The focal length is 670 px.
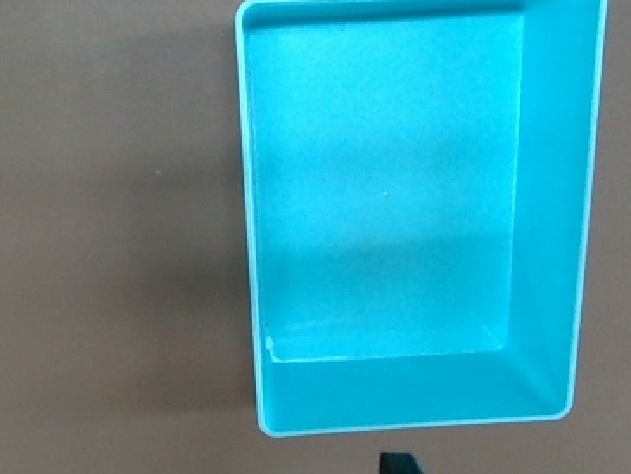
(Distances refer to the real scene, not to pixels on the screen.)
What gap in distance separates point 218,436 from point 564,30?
0.445 meters

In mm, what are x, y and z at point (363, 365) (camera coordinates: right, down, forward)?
(41, 114, 605)

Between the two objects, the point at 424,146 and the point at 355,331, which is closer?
the point at 424,146

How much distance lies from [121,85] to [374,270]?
0.867ft

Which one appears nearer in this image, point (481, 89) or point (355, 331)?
point (481, 89)

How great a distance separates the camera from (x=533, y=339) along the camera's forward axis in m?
0.578

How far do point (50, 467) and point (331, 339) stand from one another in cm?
29.2

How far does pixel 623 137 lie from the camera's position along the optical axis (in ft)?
1.925

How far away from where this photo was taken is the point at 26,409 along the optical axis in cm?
59.0

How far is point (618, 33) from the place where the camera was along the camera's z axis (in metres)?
0.562

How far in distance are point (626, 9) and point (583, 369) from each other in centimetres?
31.4

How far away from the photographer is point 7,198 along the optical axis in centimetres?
53.5

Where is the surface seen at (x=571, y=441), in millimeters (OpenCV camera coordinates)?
(239, 194, 667)

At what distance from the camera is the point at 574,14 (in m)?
0.481

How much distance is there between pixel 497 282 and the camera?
23.97 inches

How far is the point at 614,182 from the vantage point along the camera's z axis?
1.960ft

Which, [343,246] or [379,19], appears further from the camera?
[343,246]

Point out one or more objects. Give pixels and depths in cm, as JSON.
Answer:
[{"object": "teal bin", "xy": [419, 206], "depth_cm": 58.1}]
